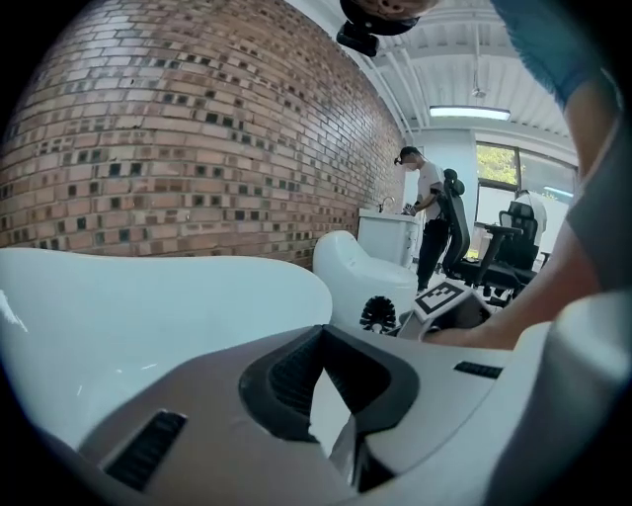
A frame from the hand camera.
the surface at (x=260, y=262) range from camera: 61.8 cm
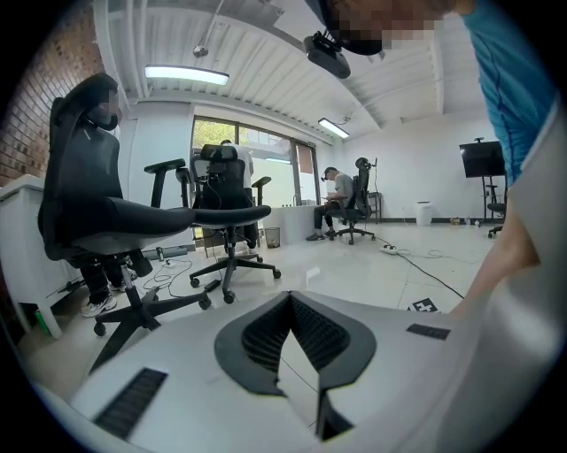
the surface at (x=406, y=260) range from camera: 89.5 cm
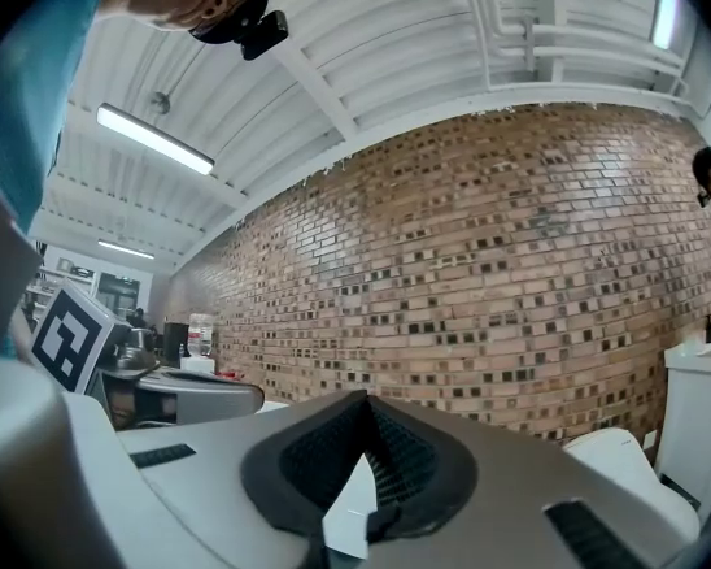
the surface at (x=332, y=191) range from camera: 142.9 cm
